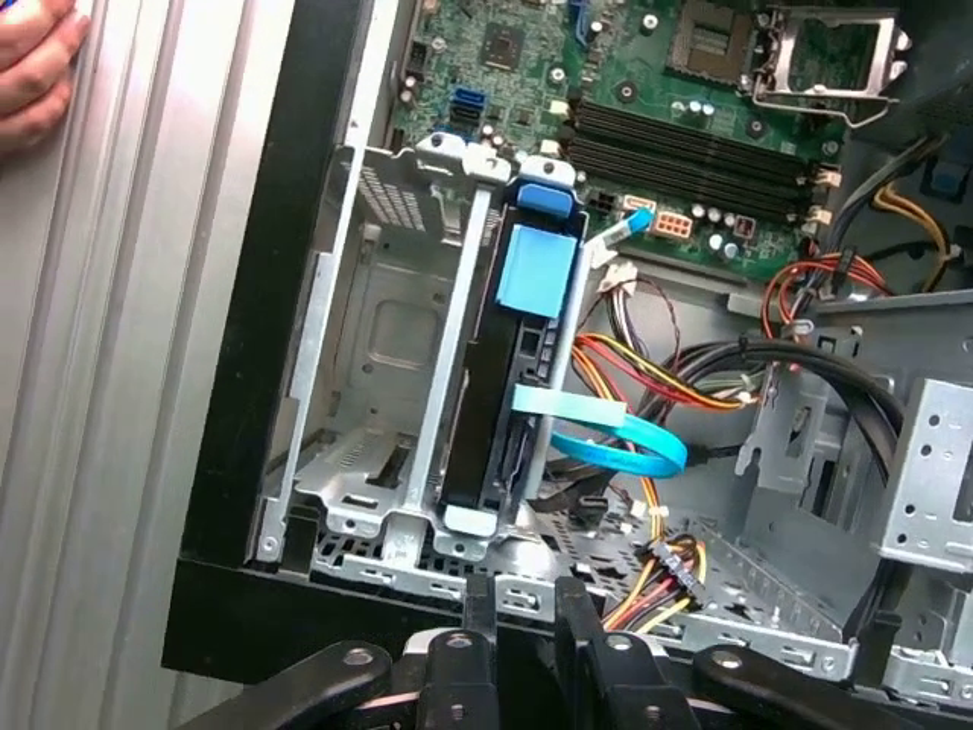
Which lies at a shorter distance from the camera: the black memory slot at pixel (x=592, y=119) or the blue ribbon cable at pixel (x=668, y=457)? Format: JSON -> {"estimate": "blue ribbon cable"}
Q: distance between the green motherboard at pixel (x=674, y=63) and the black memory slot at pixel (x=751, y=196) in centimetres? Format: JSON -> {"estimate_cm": 8.5}
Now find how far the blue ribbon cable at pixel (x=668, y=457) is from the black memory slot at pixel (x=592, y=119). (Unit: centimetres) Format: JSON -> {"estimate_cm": 20.9}
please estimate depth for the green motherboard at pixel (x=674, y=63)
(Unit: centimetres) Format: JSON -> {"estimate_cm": 32.6}
